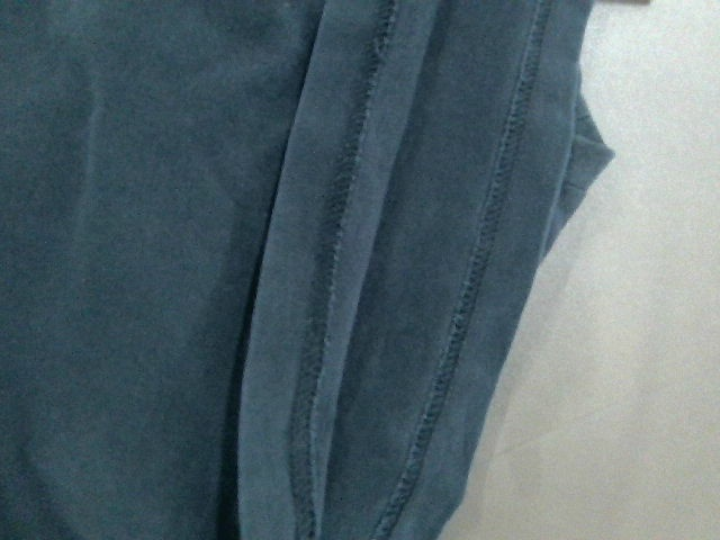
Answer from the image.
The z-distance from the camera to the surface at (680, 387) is 0.175 m.
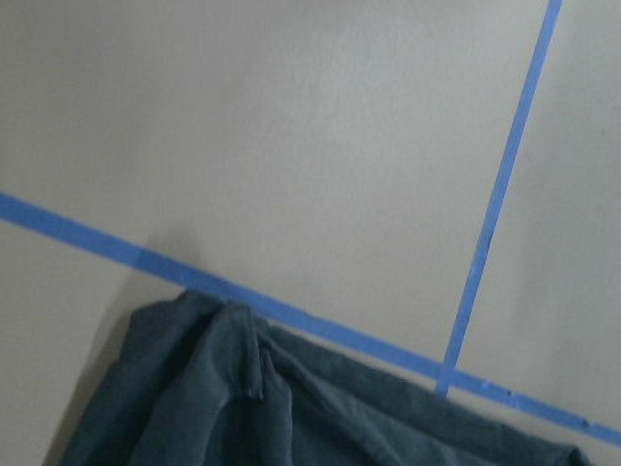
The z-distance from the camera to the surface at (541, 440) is 0.386 m.
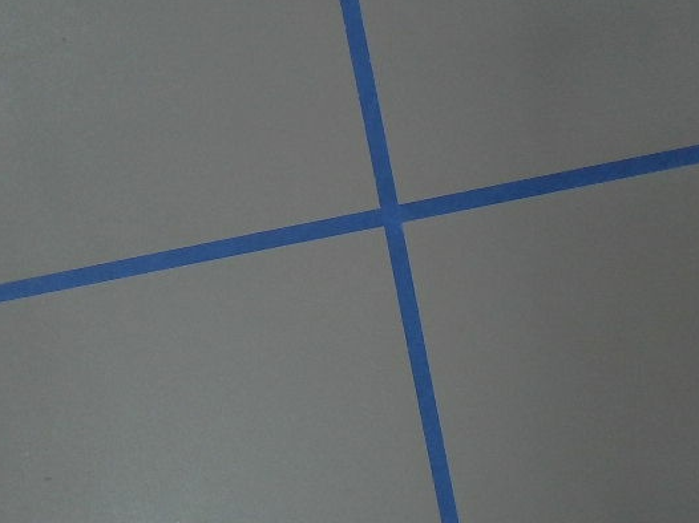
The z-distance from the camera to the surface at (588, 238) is 0.333 m.
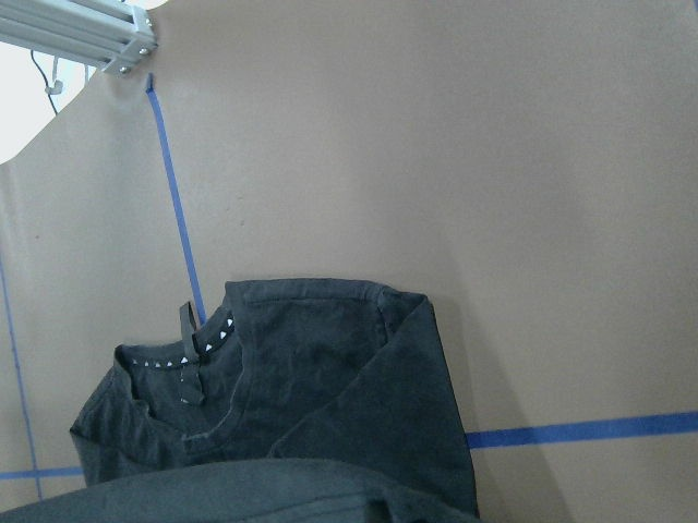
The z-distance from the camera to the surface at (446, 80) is 0.305 m.
